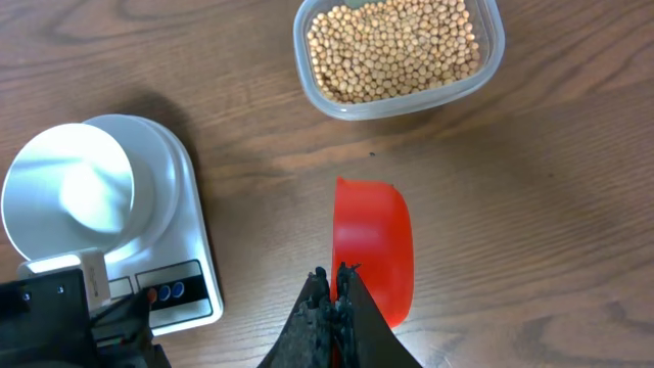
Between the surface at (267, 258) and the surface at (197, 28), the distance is 26.0cm.
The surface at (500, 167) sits 30.9cm from the camera.
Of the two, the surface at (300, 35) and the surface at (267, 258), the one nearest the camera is the surface at (300, 35).
